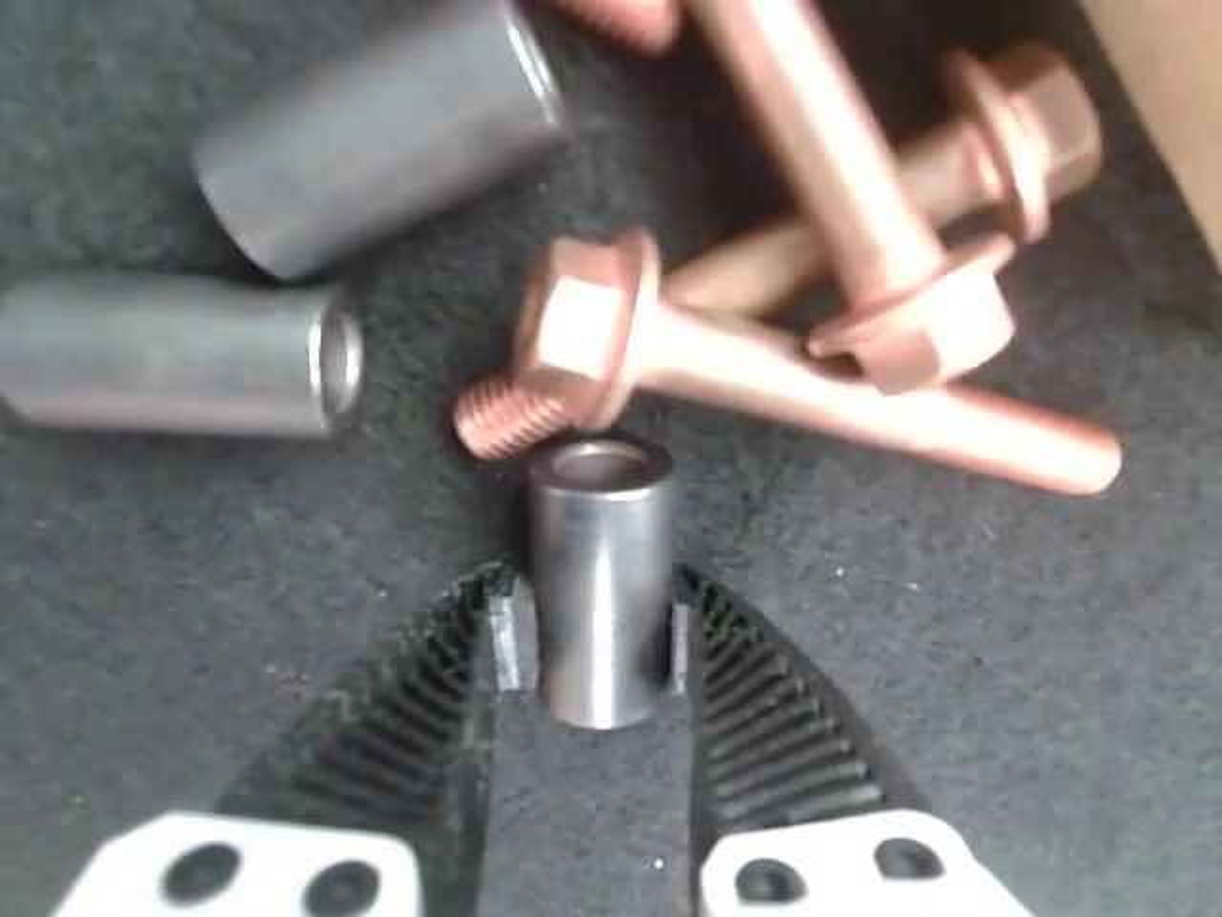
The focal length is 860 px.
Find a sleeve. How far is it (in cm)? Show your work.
Location: (602, 545)
Endpoints: (533, 582), (670, 577)
Size in the image = √((670 - 533)² + (582 - 577)²) = 137 px
Actual size ≈ 1.8 cm
Distance from the camera = focal length · actual size / size in the image = 860 · 1.8 / 137 = 11.3 cm
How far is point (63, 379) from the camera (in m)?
0.095
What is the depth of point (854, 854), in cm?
7.6
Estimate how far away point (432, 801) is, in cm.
8.5
